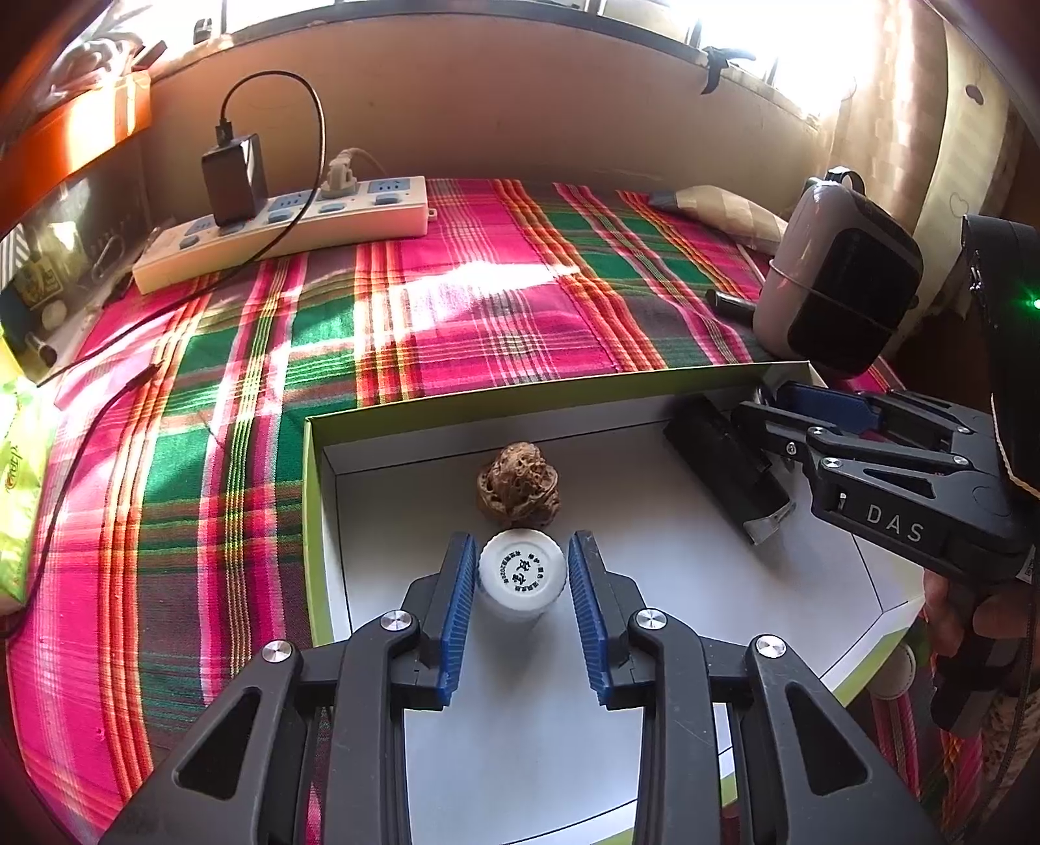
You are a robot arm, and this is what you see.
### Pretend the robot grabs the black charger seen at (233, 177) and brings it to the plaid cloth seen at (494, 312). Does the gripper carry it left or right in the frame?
right

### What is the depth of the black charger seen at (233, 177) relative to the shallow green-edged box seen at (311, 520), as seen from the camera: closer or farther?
farther

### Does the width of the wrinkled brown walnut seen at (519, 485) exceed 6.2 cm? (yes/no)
no

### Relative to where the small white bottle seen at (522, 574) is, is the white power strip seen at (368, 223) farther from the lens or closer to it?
farther

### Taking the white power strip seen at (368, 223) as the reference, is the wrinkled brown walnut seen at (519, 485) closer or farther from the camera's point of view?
closer

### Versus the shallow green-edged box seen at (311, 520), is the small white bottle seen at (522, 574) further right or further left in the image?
right

